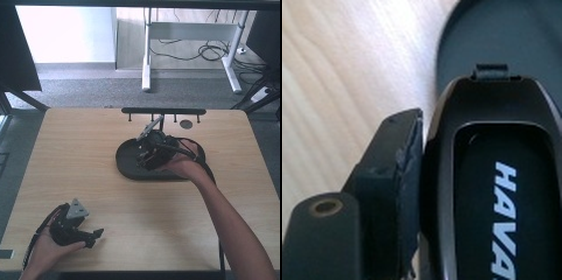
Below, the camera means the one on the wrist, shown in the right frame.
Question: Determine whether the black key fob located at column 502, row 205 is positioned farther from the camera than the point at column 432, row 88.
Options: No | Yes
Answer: No

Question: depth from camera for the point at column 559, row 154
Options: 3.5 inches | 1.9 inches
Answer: 3.5 inches

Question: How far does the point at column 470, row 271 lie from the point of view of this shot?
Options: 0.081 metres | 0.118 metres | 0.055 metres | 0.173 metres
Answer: 0.081 metres

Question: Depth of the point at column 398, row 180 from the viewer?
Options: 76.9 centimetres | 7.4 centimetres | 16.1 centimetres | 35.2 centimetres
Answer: 7.4 centimetres

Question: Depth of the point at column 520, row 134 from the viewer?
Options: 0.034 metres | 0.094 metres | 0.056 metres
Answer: 0.094 metres

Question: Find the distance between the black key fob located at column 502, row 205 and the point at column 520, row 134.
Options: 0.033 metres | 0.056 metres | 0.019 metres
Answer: 0.019 metres

